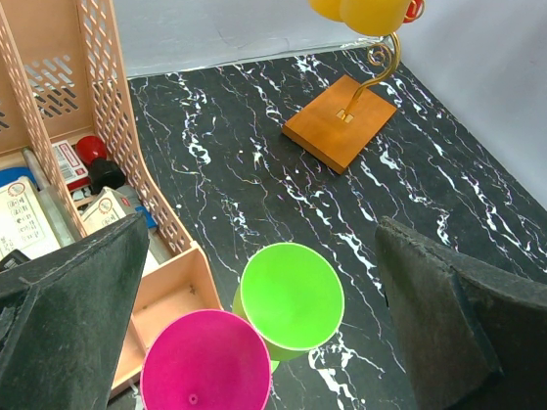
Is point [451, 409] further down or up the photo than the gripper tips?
down
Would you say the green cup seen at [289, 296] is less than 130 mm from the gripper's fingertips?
no
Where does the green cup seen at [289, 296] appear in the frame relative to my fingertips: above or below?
below
